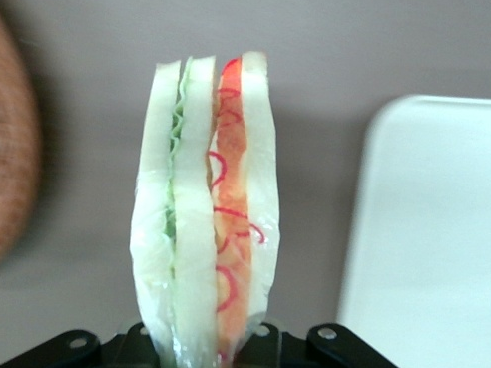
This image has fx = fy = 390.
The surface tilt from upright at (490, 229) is 90 degrees.
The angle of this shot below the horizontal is 72 degrees.
